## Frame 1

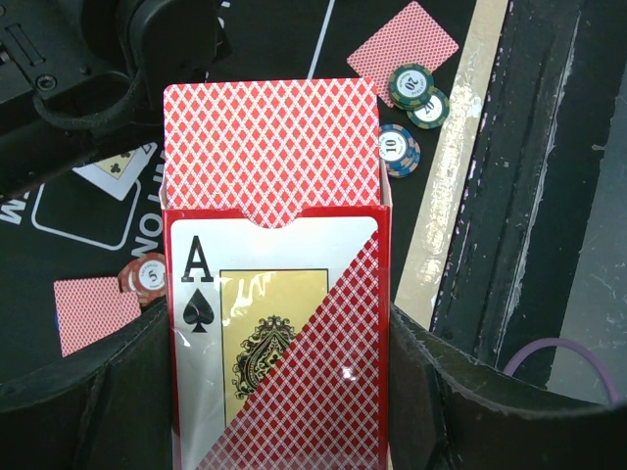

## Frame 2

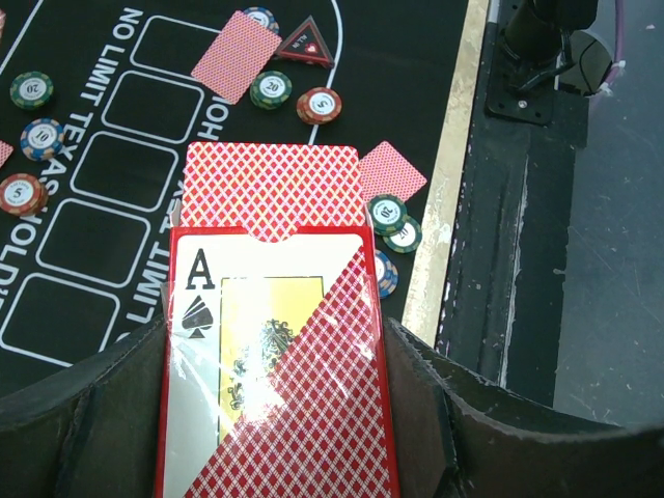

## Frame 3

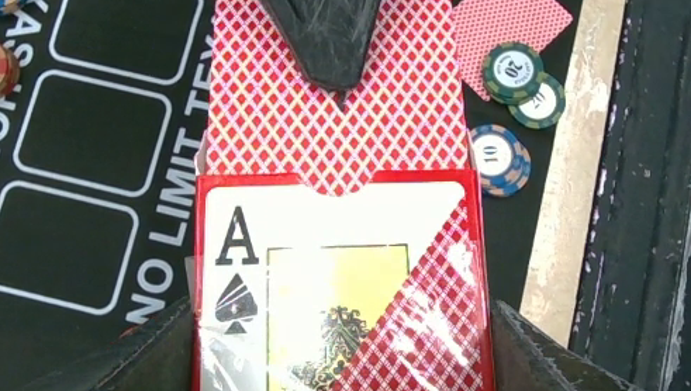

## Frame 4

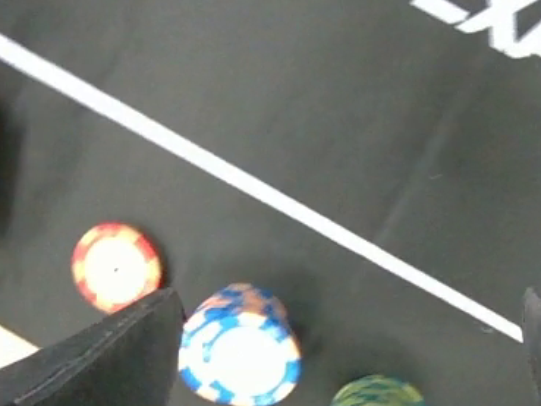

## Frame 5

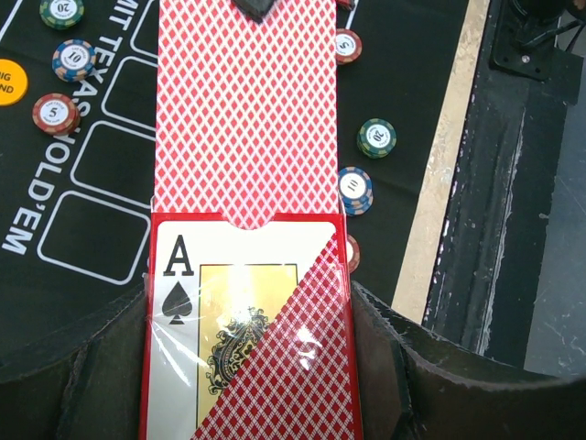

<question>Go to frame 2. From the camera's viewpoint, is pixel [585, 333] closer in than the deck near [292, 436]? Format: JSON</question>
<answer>{"value": false}</answer>
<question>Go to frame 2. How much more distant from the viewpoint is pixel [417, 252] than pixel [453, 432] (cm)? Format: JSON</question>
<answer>{"value_cm": 36.7}</answer>
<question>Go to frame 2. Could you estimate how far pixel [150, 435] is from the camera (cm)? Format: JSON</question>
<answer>{"value_cm": 10.8}</answer>
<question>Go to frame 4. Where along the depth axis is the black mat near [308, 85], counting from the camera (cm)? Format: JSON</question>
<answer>{"value_cm": 24.9}</answer>
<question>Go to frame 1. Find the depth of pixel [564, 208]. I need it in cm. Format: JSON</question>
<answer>{"value_cm": 37.9}</answer>
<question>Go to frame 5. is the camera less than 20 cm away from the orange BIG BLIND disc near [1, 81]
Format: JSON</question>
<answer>{"value": false}</answer>
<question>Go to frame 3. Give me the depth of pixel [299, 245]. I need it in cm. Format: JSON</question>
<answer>{"value_cm": 13.1}</answer>
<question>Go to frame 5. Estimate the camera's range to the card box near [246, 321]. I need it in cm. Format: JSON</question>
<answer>{"value_cm": 11.7}</answer>
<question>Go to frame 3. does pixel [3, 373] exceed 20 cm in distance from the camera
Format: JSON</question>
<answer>{"value": true}</answer>
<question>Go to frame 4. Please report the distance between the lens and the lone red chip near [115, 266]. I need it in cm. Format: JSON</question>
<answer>{"value_cm": 28.5}</answer>
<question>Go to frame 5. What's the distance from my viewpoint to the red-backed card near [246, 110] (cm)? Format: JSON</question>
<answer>{"value_cm": 13.2}</answer>
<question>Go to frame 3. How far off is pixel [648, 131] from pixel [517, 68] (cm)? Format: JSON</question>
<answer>{"value_cm": 9.9}</answer>
